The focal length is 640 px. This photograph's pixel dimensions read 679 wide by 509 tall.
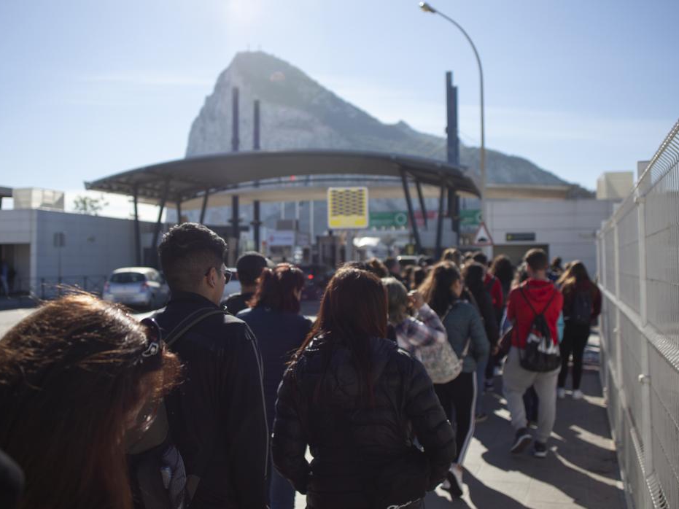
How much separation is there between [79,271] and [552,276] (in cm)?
2911

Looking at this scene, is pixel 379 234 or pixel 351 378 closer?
pixel 351 378

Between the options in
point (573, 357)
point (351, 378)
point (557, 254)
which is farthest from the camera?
point (557, 254)

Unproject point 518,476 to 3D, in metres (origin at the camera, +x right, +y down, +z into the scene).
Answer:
(1.64, 2.04, 6.02)

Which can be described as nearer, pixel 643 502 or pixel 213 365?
pixel 213 365

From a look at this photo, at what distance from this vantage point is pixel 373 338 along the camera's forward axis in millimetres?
3070

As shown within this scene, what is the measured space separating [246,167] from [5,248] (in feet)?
43.6

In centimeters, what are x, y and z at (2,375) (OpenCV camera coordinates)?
(-63, 23, 116)

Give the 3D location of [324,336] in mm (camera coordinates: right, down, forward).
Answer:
(-74, 405, 3168)

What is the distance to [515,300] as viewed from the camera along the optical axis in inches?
254

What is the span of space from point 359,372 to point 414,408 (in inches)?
12.2

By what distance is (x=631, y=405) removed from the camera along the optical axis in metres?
5.28

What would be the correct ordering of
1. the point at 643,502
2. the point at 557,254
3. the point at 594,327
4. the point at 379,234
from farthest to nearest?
1. the point at 379,234
2. the point at 557,254
3. the point at 594,327
4. the point at 643,502

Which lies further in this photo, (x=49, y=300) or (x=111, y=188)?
(x=111, y=188)

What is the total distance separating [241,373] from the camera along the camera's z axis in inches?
95.5

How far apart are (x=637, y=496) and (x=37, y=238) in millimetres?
31197

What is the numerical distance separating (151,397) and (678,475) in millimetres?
2516

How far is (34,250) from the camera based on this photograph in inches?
1211

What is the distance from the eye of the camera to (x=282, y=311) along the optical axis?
4.29m

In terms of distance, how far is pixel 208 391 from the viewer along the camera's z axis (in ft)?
7.96

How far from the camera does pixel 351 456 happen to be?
294 cm

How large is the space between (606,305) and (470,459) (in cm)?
425

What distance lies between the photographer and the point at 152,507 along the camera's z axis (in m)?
1.91
